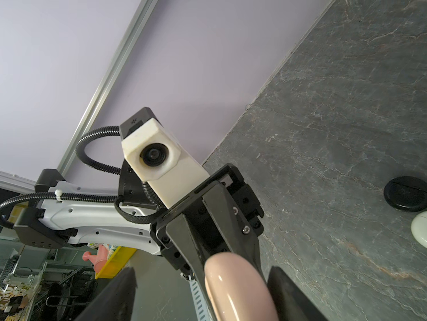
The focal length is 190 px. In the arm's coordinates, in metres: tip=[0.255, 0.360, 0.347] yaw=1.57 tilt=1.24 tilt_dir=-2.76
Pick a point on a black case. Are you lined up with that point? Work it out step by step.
Black case: pixel (408, 194)
Going straight down, the gripper lands at: (207, 279)
Error right in the image ≈ 0.099 m
Error up in the image ≈ 0.114 m
Image right, in the arm's axes = (cos(yaw), sin(yaw)) = (cos(1.57), sin(1.57)) = (0.001, 1.000)
Image up, in the arm's axes = (-sin(yaw), cos(yaw)) = (-1.000, 0.001)
Move = error right × image right + error up × image up = 0.099 × (0.001, 1.000) + 0.114 × (-1.000, 0.001) = (-0.114, 0.099) m
New position = tip + move = (0.255, 0.360) + (-0.114, 0.099) = (0.141, 0.459) m
Distance to move = √((-0.114)² + 0.099²) = 0.151 m
Lined up (within 0.02 m)? 0.151 ≥ 0.02, so no
